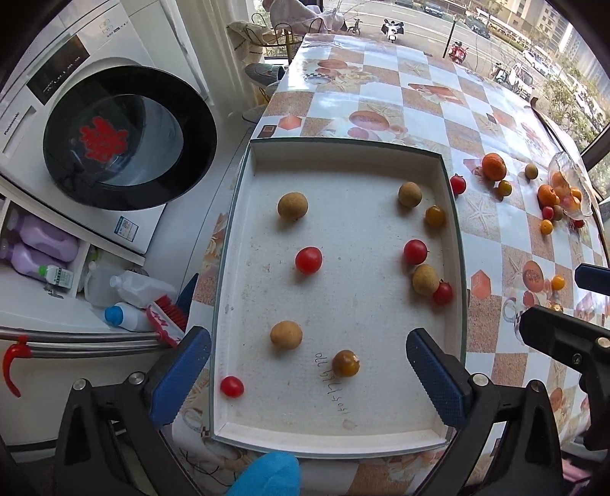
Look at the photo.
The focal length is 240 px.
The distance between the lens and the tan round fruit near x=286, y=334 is 18 centimetres.
